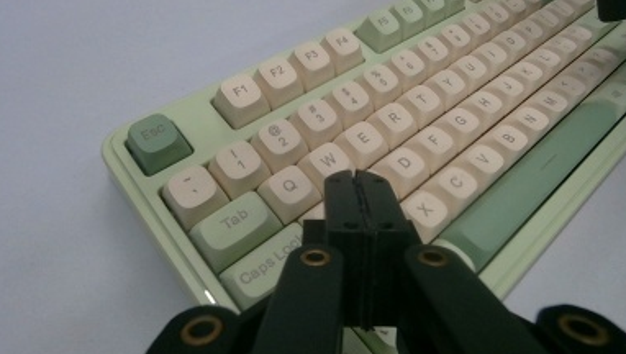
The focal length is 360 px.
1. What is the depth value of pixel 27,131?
6.9 inches.
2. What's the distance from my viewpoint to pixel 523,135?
6.1 inches.
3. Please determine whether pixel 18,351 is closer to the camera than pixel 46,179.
Yes.
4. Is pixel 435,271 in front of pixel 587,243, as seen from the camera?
Yes.
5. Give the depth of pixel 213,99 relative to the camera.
6.1 inches.
